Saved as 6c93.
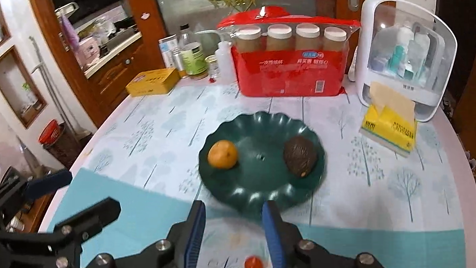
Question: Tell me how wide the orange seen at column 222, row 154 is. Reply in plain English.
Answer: The span of the orange seen at column 222, row 154 from edge to edge is 5.5 centimeters.

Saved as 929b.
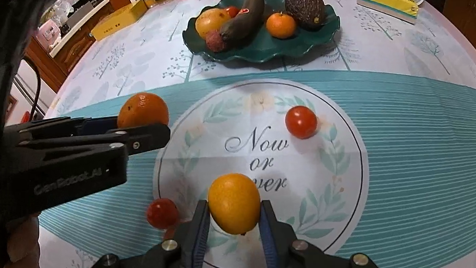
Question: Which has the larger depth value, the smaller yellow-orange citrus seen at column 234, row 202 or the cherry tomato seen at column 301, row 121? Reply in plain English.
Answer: Comparing the cherry tomato seen at column 301, row 121 and the smaller yellow-orange citrus seen at column 234, row 202, the more distant object is the cherry tomato.

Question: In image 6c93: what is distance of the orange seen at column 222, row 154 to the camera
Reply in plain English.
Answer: The depth of the orange seen at column 222, row 154 is 37.1 centimeters.

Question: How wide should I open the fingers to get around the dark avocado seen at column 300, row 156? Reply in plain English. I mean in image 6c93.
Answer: The width across the dark avocado seen at column 300, row 156 works out to 6.0 centimeters.

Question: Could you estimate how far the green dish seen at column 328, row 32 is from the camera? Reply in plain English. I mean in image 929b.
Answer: From where the picture was taken, the green dish seen at column 328, row 32 is about 22.3 centimeters away.

